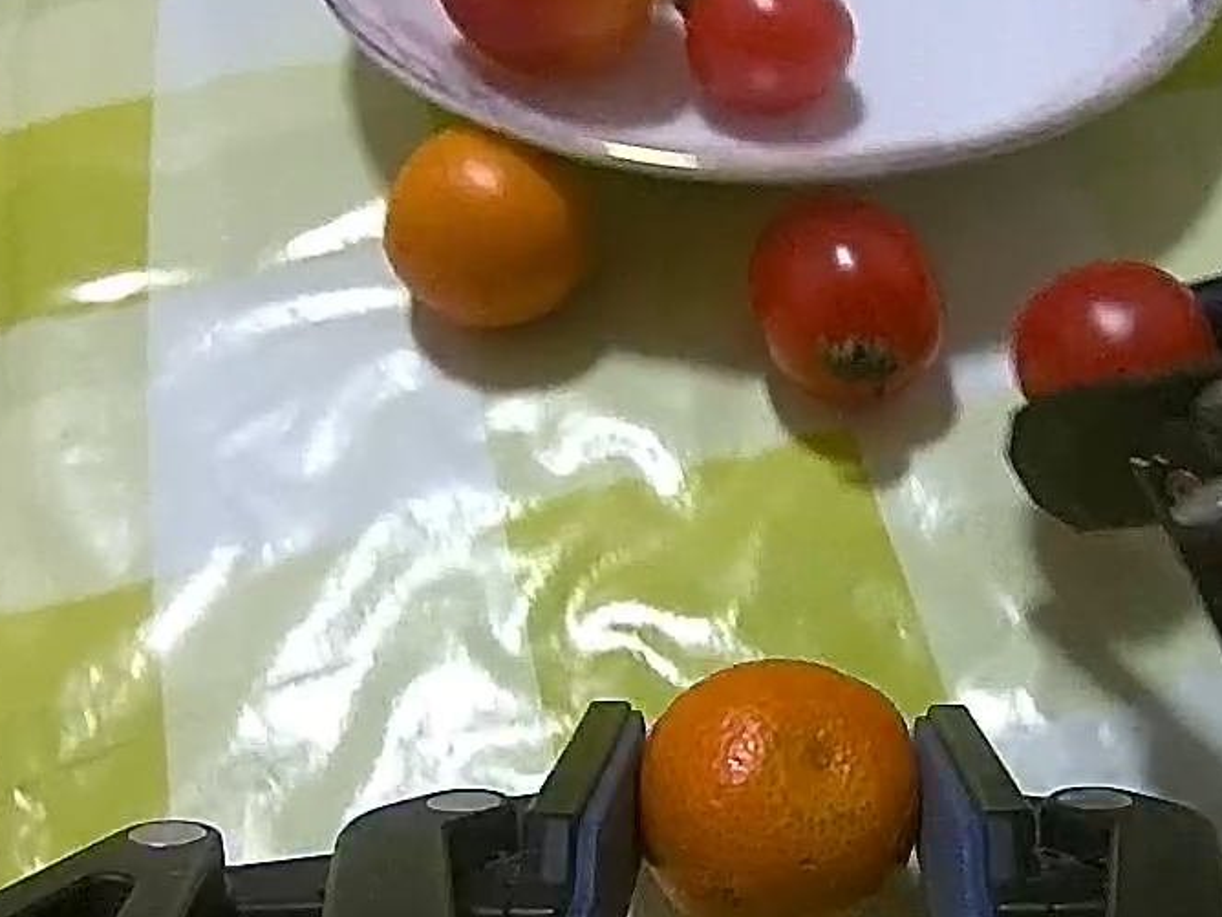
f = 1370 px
[request] From the camera's view, to reach the white flowered plate at (x=1069, y=13), which way must the loose tomato at (x=846, y=302) travel horizontally?
[reply] right
[request] Considering only the image's vertical axis, to reach the loose tangerine at (x=485, y=227), which way does the small orange tangerine at (x=772, y=773) need to move?
[reply] up
[request] Which way along the image's horizontal axis does the small orange tangerine at (x=772, y=773) need to go to meet the white flowered plate at (x=1069, y=13)? Reply with left or right.
[reply] right
[request] If the robot picked up the white flowered plate at (x=1069, y=13), would it need to carry it left or right to reach the loose tangerine at (x=485, y=227)?
[reply] left
